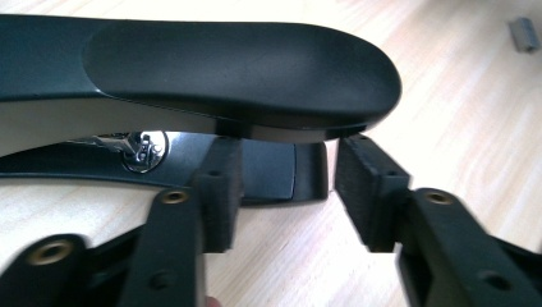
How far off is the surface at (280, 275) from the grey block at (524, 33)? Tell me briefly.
About 310 millimetres, straight-line.
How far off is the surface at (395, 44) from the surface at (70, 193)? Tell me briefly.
About 255 millimetres, straight-line.
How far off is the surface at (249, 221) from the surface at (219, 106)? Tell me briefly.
About 87 millimetres, straight-line.
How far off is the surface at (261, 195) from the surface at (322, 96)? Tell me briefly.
About 76 millimetres, straight-line.
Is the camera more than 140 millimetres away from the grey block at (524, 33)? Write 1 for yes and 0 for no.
1
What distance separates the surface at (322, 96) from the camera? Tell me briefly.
Depth: 99 millimetres.
